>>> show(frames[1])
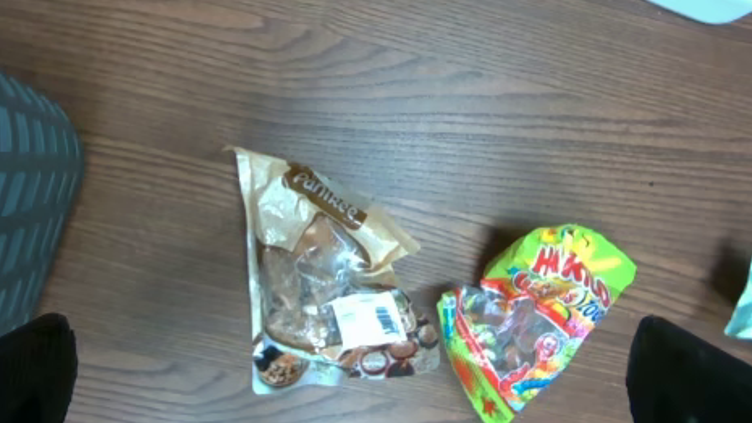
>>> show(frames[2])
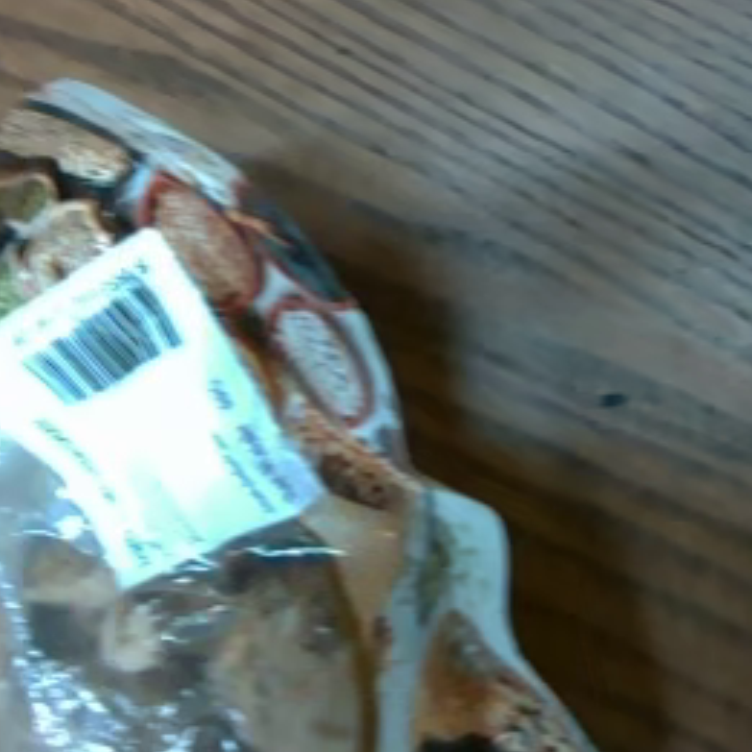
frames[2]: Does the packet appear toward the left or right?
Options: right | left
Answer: left
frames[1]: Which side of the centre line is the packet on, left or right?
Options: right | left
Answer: right
